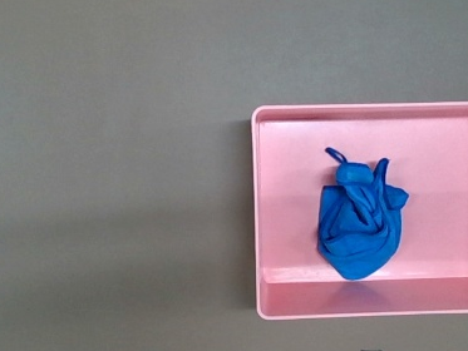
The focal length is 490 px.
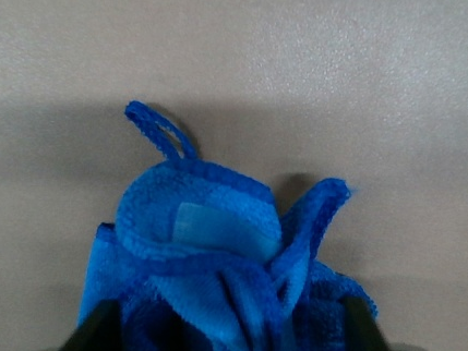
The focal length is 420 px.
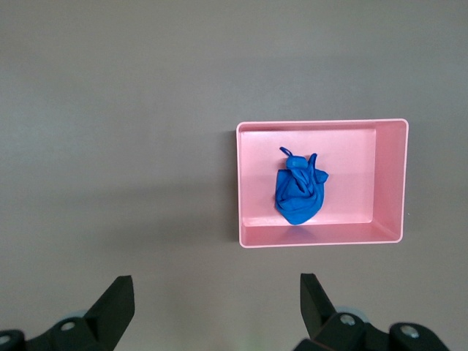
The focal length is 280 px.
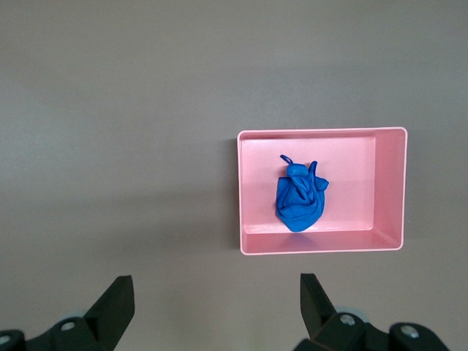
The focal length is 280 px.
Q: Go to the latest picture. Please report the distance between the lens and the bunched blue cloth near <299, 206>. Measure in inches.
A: Maybe 23.7 in.
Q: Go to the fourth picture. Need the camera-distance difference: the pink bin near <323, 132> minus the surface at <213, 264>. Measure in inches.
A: That's about -4.3 in.
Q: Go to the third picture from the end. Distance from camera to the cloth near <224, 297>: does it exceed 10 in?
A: no
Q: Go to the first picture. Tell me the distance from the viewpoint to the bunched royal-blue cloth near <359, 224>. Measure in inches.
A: About 23.2 in from the camera.
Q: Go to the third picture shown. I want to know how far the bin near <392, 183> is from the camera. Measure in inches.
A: Depth: 22.5 in.
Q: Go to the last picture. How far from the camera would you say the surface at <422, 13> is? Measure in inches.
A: The depth is 23.5 in.
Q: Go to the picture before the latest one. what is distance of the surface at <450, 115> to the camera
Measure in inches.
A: About 24.2 in.
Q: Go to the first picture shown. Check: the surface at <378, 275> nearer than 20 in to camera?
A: no
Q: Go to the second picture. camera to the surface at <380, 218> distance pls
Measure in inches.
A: 6.3 in, roughly.
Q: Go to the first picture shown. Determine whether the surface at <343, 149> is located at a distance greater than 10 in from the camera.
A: yes
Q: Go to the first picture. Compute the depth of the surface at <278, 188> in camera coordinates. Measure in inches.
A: Depth: 24.9 in.
